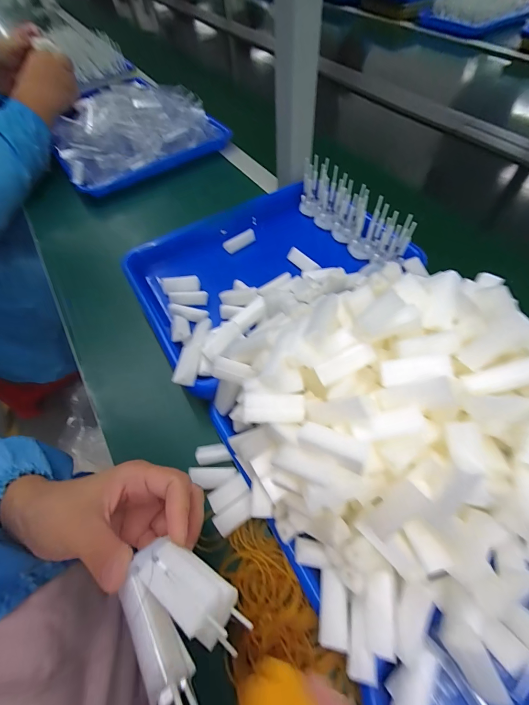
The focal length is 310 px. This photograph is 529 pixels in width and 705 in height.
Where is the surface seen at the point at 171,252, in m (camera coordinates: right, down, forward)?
(-0.132, -0.142, 0.436)

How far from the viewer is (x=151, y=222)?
62.3 centimetres

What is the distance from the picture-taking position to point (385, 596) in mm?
217

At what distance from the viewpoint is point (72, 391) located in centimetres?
110.7

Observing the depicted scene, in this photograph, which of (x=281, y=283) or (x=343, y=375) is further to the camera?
(x=281, y=283)

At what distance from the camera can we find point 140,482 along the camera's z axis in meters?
0.22

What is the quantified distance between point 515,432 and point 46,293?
920 mm

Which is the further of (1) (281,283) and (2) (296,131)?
(2) (296,131)

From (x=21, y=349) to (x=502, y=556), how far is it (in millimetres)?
1090

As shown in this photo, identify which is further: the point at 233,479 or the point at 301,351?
the point at 233,479

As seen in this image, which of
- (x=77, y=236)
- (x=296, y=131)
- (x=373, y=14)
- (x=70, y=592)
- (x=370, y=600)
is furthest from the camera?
(x=373, y=14)

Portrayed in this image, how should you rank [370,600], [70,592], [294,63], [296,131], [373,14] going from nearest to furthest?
[370,600] → [70,592] → [294,63] → [296,131] → [373,14]

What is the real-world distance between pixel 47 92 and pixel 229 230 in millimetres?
657

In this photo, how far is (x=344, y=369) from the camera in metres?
0.23

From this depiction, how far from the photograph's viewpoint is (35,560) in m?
0.23

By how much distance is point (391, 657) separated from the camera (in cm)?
20.1

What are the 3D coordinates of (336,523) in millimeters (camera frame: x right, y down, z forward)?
(51, 121, 216)

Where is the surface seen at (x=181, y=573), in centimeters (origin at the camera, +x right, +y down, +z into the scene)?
(-4.7, 12.3, 17.1)

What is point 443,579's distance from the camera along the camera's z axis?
22.0 cm

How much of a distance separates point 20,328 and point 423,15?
65.88 inches

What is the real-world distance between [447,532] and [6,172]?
2.859ft

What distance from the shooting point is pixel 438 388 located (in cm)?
19.7

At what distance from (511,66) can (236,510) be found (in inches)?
61.57
